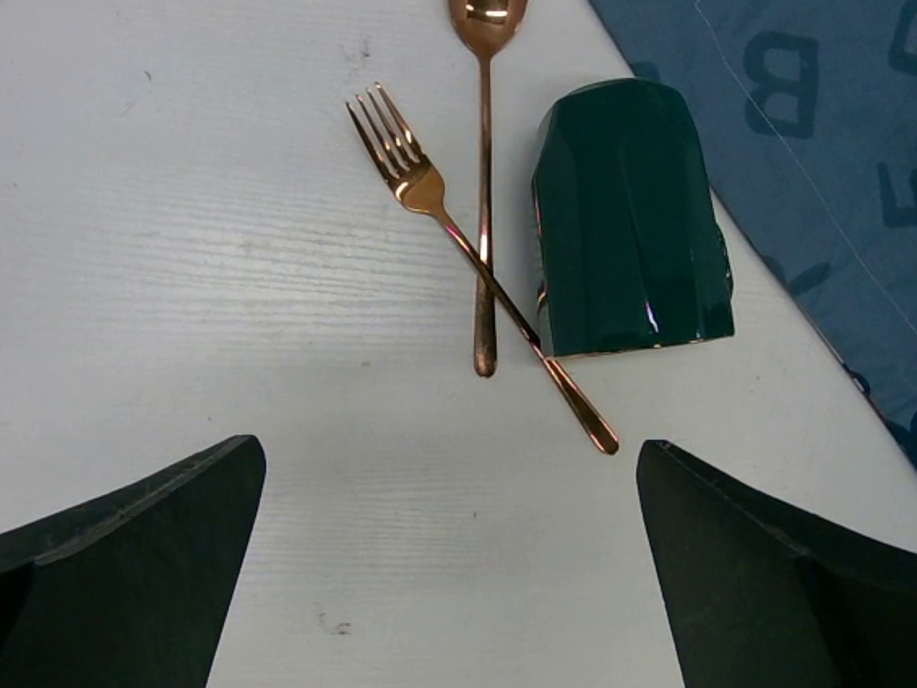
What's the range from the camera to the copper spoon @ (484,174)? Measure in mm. 306
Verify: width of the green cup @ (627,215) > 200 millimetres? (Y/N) N
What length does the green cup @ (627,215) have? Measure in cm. 10.8
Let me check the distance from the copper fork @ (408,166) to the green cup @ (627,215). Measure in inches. 4.3
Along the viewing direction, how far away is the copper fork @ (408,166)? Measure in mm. 297
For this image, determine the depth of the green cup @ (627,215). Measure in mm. 249
